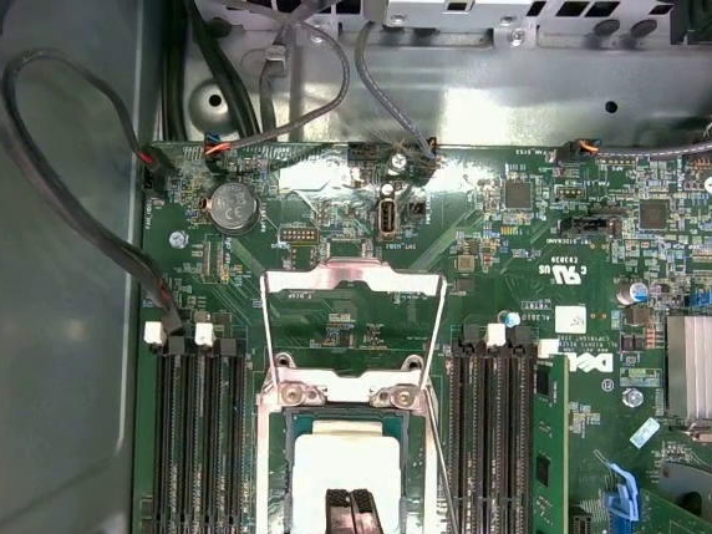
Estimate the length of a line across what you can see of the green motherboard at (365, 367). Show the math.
Physical size ≈ 22.5 cm
Edges: (138, 365), (667, 371)
Apparent size = √((667 − 138)² + (371 − 365)²) = 529 px
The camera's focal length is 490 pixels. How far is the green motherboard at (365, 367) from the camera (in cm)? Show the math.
Depth = focal length × physical size / apparent size = 490 × 22.5 / 529 = 20.8 cm
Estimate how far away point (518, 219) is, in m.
0.211
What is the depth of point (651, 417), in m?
0.205
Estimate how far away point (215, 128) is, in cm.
23.2
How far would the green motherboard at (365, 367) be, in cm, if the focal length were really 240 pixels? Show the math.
Depth = focal length × physical size / apparent size = 240 × 22.5 / 529 = 10.2 cm
